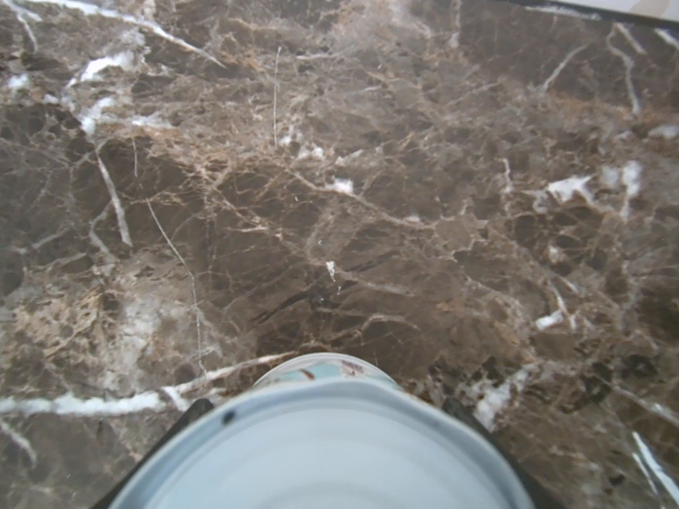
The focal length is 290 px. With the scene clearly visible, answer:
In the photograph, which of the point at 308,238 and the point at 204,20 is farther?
the point at 204,20

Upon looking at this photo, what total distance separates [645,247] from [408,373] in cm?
10.9

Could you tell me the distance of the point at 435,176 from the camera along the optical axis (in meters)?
0.125

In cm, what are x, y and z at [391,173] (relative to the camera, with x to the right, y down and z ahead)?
(2.2, -3.3, 12.5)

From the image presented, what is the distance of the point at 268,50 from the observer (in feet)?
0.451

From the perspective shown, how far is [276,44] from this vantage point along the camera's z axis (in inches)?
5.46

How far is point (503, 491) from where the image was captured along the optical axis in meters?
0.054

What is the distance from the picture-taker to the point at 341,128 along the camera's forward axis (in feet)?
0.423

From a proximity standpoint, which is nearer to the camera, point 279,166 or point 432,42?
point 279,166

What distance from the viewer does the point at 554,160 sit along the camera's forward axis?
0.427ft

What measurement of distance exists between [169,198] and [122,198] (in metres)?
0.019

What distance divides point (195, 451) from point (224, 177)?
0.101m

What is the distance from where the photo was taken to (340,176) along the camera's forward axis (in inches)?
4.84

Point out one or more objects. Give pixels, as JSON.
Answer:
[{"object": "ninth can", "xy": [317, 463]}]

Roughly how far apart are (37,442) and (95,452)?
0.021m

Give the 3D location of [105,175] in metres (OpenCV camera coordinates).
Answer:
(-0.101, -0.032, 0.117)

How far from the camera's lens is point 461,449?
2.25 inches
